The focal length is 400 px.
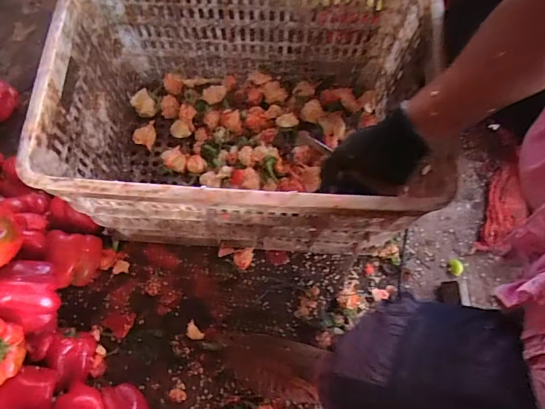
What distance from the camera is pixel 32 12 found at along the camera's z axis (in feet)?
2.98

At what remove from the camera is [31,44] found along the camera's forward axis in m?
0.82

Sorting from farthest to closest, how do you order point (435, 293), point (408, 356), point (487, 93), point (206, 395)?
point (435, 293) > point (206, 395) > point (487, 93) > point (408, 356)

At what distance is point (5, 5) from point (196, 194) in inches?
31.48

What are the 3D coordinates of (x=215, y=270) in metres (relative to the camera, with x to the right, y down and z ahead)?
(-0.104, 0.119, 0.713)

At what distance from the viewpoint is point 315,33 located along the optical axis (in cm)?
67.9

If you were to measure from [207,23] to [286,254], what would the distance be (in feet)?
1.37

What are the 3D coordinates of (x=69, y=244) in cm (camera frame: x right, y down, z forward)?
(-33.2, 6.6, 63.6)

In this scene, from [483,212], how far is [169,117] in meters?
0.63

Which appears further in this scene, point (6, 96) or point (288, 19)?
point (6, 96)

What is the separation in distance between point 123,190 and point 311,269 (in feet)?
1.25

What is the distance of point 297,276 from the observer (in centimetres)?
71.2

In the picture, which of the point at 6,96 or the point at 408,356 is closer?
the point at 408,356

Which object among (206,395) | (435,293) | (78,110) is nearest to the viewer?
(78,110)

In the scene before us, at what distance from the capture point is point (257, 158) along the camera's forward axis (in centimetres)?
70.6

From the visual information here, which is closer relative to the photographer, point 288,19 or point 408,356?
point 408,356

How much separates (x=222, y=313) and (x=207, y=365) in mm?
87

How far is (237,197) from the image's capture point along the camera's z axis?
17.97 inches

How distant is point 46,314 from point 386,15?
2.243 ft

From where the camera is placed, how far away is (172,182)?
759mm

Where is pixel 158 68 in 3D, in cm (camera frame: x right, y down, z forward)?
(-22.4, -26.5, 77.4)

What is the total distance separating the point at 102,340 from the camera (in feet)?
2.17

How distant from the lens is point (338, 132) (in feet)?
2.44
